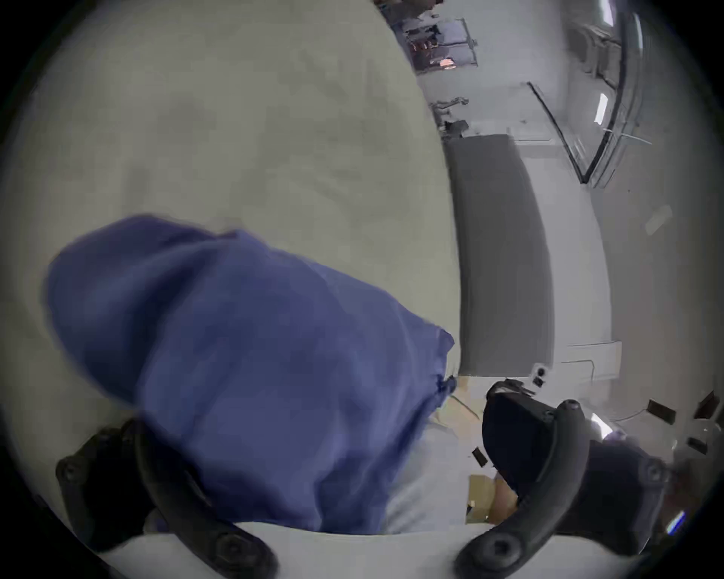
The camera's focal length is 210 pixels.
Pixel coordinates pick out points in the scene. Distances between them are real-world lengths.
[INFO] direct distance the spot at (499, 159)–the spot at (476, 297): 35 inches.
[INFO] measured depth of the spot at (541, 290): 32 inches.
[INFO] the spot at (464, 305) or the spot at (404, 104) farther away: The spot at (464, 305).
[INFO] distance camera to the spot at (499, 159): 39 inches.
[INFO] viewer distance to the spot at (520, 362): 32 inches.
